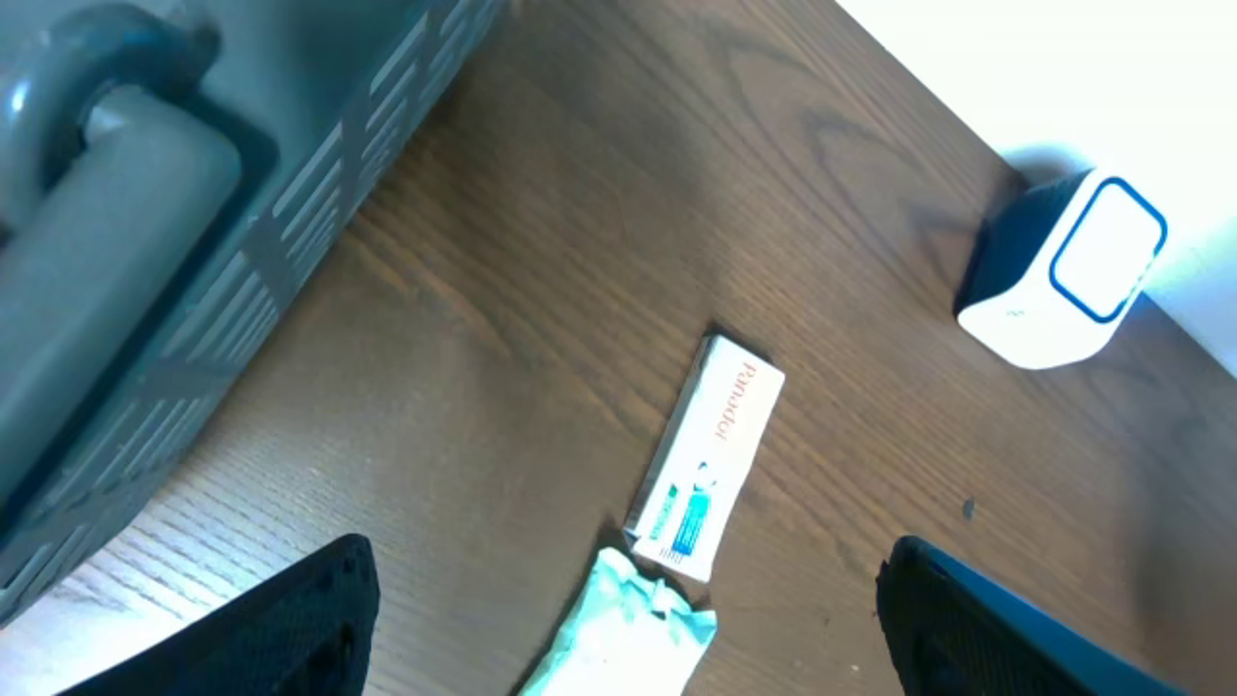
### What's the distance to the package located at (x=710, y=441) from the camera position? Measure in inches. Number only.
13.9

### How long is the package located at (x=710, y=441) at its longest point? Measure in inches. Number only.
5.1

